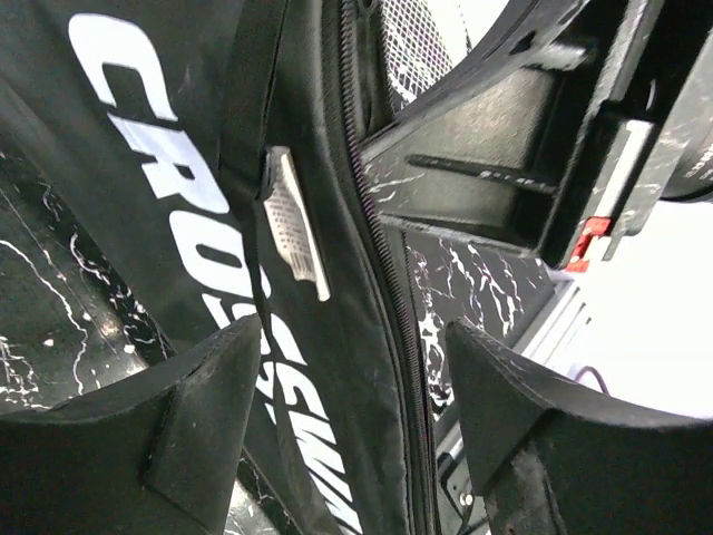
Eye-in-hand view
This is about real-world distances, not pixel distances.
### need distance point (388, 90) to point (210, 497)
12.4 centimeters

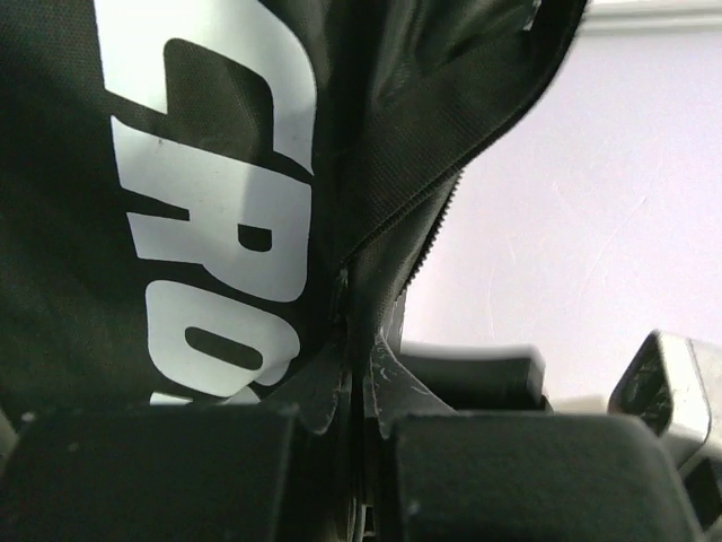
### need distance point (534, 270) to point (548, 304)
6.2 centimeters

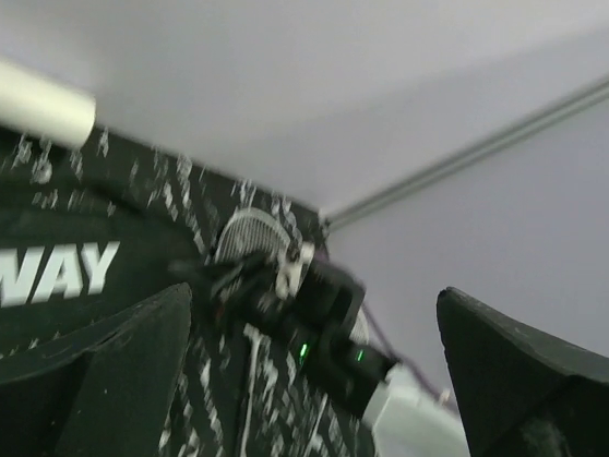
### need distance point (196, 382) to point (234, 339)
9.4 centimeters

